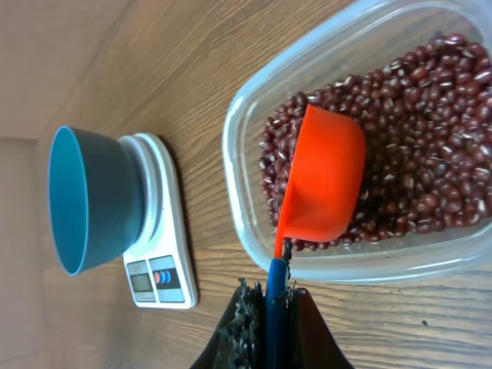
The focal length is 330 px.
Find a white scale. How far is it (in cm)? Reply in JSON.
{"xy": [157, 259], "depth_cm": 39.5}
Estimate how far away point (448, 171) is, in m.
0.15
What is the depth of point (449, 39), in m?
0.15
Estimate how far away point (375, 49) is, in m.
0.16
